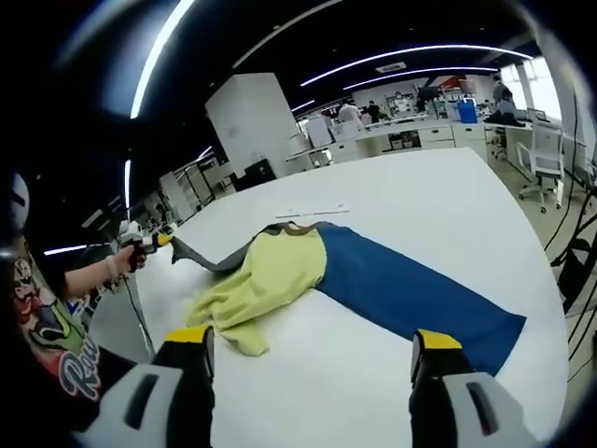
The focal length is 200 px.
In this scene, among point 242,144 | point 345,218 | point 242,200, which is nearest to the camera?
point 345,218

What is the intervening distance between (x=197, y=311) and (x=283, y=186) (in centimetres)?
90.5

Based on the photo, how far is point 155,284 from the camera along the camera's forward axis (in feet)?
2.088

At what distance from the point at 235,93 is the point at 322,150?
176.5cm

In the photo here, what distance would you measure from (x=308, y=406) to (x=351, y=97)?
21.928 feet

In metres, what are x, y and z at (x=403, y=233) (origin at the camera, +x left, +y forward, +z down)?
(-0.177, 0.344, -0.009)

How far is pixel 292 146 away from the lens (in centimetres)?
256.3

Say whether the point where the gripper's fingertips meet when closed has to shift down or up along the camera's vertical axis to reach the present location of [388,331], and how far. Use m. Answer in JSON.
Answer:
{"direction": "down", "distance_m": 0.056}

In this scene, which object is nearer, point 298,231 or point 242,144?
point 298,231

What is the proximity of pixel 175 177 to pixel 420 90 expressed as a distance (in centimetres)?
739.9

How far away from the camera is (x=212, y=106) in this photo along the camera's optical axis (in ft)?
8.621

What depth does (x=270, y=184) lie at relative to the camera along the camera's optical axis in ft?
4.393

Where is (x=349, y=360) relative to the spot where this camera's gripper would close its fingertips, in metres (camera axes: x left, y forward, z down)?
(-0.033, 0.062, 0.084)

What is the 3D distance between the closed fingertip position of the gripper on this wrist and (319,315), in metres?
0.149

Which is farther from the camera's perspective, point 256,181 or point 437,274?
point 256,181

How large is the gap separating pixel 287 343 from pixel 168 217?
5886 millimetres

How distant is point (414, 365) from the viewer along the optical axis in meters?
0.078

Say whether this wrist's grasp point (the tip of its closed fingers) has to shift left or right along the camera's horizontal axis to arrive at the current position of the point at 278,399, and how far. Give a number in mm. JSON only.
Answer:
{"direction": "left", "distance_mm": 48}

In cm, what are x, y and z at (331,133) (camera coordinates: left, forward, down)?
(-27.6, 226.3, -135.4)

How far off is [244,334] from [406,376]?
0.223m

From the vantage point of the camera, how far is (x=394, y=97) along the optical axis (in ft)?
13.615

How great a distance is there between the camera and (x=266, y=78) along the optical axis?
258.9 centimetres

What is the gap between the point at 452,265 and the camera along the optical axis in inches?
9.21

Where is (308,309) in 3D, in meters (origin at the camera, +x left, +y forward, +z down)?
(0.003, 0.283, 0.107)

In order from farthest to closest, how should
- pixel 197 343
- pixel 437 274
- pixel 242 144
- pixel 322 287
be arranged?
1. pixel 242 144
2. pixel 322 287
3. pixel 437 274
4. pixel 197 343

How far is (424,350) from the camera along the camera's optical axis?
7.4 centimetres

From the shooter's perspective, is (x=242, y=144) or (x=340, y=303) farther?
(x=242, y=144)
